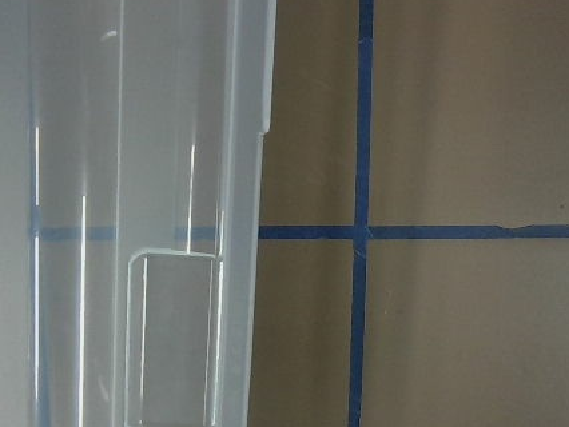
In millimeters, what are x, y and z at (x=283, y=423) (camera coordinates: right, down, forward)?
(0, 164, 478)

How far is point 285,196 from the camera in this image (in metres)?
0.45

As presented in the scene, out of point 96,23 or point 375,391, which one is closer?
point 96,23

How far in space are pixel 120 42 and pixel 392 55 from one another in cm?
18.9

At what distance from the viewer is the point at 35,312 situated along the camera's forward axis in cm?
45.0

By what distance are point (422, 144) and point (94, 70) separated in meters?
0.24

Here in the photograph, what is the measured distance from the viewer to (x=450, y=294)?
0.47m

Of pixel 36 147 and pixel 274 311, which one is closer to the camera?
pixel 36 147

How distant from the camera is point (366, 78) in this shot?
44.6 cm

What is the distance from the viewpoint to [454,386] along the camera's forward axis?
1.590 feet

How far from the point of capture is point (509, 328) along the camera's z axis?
1.579 ft

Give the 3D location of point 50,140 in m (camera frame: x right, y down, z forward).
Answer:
(-0.165, -0.051, 0.434)

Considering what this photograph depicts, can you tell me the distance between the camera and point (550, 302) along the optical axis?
48.1 cm

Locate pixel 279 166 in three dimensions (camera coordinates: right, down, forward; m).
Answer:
(-0.003, -0.034, 0.450)

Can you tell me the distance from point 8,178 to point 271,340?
8.85 inches

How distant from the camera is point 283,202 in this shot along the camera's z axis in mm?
454

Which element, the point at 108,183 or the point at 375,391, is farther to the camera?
the point at 375,391

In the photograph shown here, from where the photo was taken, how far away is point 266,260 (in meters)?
0.46

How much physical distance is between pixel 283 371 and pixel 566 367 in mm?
222

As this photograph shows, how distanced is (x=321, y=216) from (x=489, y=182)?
0.13 meters

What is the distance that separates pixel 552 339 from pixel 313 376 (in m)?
0.19
